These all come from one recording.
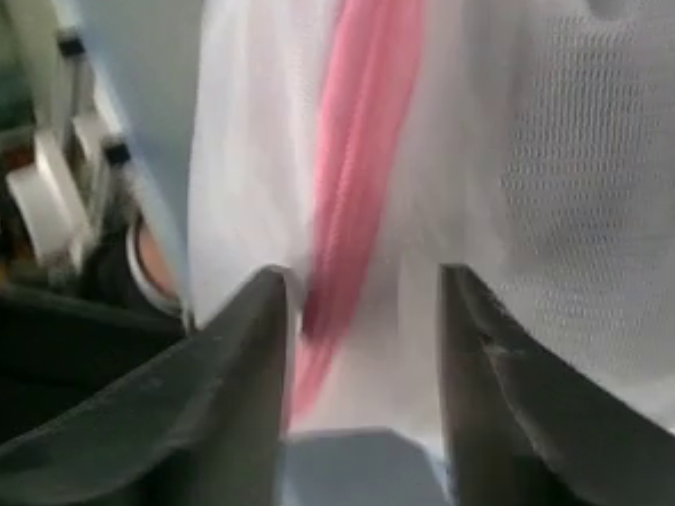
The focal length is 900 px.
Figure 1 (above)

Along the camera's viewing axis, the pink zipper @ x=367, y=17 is 5.3 inches out.
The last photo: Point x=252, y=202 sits 6.4 inches from the camera.
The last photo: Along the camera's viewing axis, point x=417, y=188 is 5.8 inches out.
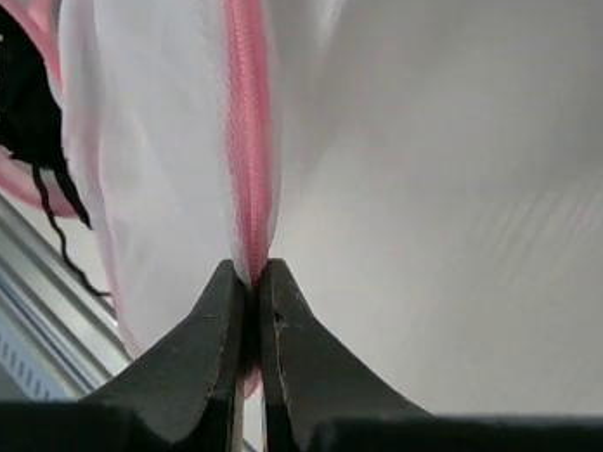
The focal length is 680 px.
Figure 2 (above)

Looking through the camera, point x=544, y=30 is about 9.4 inches away.
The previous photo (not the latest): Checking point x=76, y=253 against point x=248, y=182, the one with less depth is point x=248, y=182.
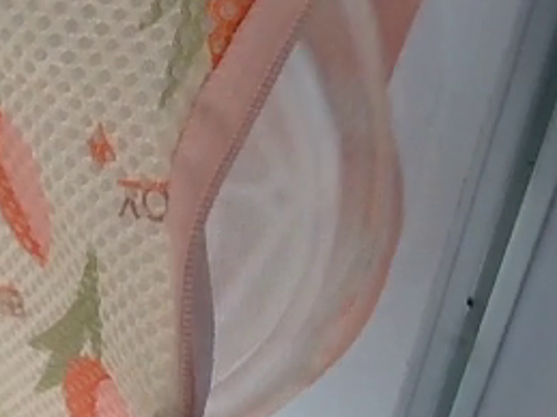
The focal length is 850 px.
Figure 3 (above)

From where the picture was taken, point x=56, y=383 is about 7.1 inches away.
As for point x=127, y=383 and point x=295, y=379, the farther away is point x=295, y=379.
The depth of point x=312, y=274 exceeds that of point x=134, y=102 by 3.8 inches.
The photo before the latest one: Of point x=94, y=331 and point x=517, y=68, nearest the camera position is point x=517, y=68.
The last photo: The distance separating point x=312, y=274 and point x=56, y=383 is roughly 3.8 inches.
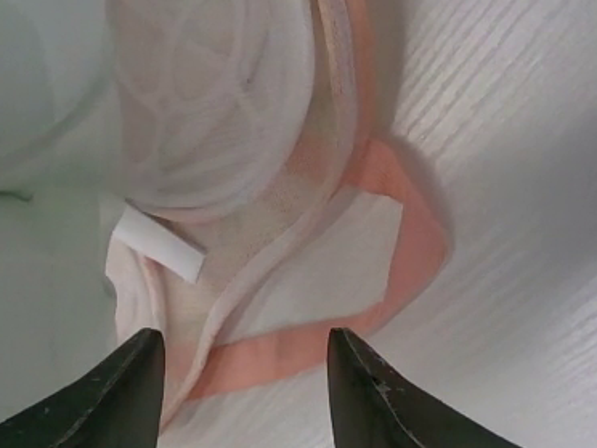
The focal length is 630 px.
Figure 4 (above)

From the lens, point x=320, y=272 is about 9.6 inches away.
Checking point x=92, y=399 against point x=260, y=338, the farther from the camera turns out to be point x=260, y=338.
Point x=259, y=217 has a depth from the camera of 9.5 inches.
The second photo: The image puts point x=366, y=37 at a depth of 11.0 inches.
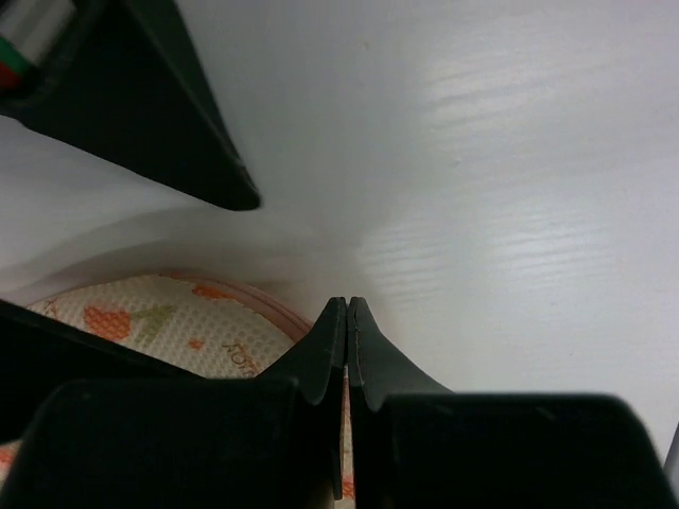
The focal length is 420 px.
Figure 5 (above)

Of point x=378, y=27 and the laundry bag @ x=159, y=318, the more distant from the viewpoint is the laundry bag @ x=159, y=318.
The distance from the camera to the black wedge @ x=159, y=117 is 4.7 inches.
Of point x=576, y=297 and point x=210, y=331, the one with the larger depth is point x=576, y=297.
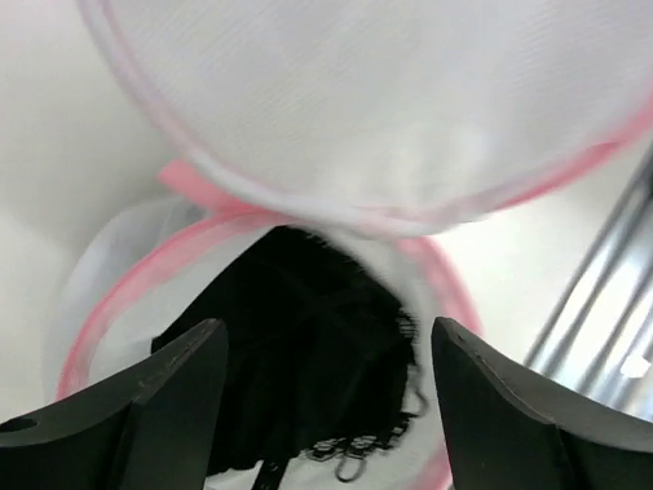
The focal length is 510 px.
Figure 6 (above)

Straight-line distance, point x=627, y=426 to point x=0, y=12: 13.0 inches.
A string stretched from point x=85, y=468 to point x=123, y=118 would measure 9.9 inches.
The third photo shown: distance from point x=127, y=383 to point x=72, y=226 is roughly 1.3 inches
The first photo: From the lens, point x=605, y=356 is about 6.5 inches away.
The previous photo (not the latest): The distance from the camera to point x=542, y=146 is 5.6 inches.
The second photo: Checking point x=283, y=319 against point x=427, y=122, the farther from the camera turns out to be point x=427, y=122.
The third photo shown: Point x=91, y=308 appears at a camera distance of 6.6 inches.
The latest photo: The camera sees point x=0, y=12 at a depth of 10.6 inches.
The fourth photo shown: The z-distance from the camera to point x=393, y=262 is 9.0 inches.
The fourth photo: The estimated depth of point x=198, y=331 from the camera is 11.0 inches.
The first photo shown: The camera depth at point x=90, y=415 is 3.6 inches.
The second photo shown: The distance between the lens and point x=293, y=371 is 3.5 inches.
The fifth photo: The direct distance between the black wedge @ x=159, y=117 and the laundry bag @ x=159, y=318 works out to 2.8 inches.
